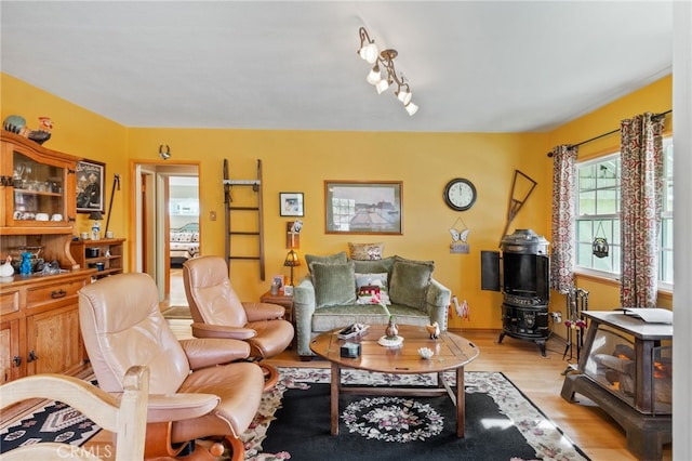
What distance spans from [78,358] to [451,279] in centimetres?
402

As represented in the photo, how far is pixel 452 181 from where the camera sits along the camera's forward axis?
4.33 metres

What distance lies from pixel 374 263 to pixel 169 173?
4067mm

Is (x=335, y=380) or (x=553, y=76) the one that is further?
(x=553, y=76)

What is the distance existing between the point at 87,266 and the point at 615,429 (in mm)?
4654

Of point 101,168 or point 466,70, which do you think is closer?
point 466,70

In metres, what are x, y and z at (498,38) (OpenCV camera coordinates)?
(1.00, -1.25, 2.17)

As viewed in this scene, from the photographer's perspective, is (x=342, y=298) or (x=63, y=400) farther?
(x=342, y=298)

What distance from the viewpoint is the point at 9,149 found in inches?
96.8

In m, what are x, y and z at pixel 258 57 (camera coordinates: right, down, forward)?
(-0.64, -1.27, 2.45)

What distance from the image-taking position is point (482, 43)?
7.34 ft

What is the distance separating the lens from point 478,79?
279 cm

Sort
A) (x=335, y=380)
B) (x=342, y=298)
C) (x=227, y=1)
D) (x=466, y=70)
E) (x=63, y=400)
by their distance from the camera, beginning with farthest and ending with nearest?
(x=342, y=298), (x=466, y=70), (x=335, y=380), (x=227, y=1), (x=63, y=400)

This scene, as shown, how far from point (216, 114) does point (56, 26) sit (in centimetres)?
170

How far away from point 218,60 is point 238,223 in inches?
88.2

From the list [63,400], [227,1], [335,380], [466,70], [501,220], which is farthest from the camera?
[501,220]

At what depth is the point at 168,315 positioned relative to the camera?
479 cm

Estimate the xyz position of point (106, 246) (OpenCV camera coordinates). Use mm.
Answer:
(-2642, 173, 3668)

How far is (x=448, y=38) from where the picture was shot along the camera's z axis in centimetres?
217

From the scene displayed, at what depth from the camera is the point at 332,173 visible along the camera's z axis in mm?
4332

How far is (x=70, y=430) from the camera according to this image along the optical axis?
218 centimetres

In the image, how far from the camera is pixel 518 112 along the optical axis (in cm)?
357

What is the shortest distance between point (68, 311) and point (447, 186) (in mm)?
4158
